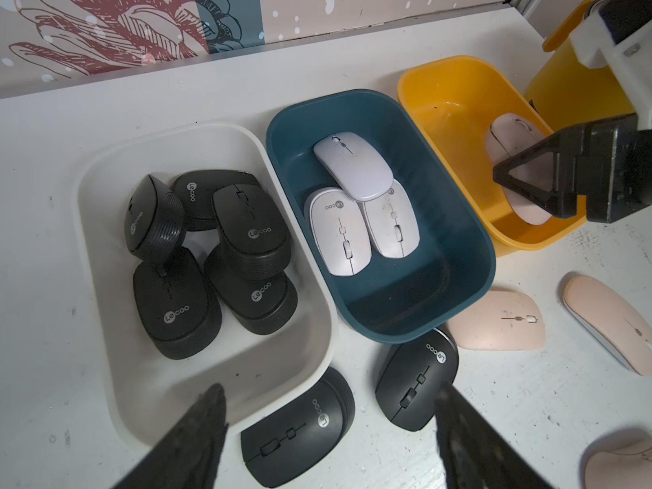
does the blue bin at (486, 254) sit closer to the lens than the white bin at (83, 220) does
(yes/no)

no

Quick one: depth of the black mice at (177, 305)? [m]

around 0.237 m

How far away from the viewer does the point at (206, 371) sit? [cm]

around 25.0 cm

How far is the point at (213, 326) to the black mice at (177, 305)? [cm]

around 3.5 cm

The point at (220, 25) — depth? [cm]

around 39.7 cm

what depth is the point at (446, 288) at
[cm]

around 30.2 cm

